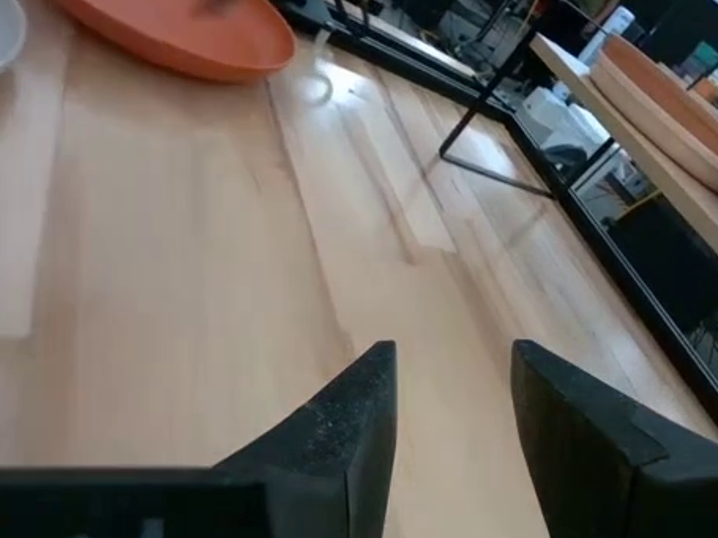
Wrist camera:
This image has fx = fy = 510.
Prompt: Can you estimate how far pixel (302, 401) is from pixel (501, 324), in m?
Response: Straight line: 0.19m.

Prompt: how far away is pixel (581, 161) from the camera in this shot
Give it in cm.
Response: The camera is 64cm from pixel (581, 161).

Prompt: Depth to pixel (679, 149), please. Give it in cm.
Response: Estimated at 35cm.

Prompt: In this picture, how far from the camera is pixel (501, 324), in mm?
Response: Its depth is about 372mm.

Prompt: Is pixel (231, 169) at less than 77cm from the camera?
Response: yep

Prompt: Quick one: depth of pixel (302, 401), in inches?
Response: I'd say 10in.

